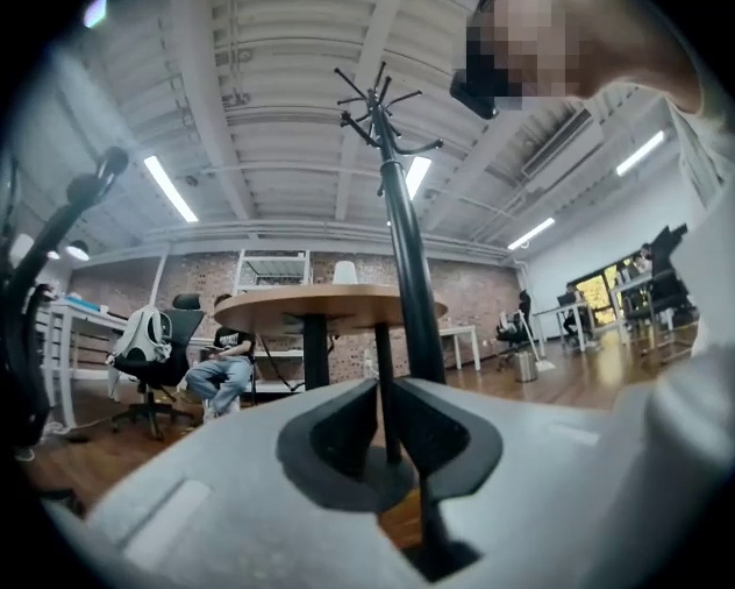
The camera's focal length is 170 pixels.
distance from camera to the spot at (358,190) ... 2.257 m
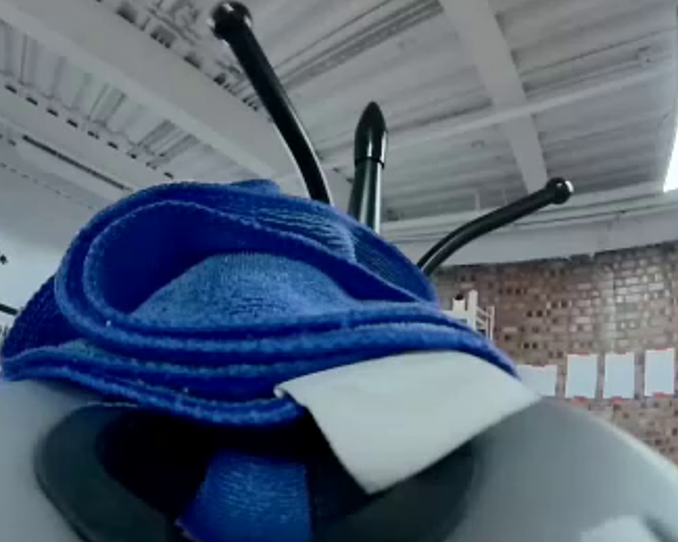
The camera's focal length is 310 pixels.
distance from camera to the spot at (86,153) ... 2.320 m
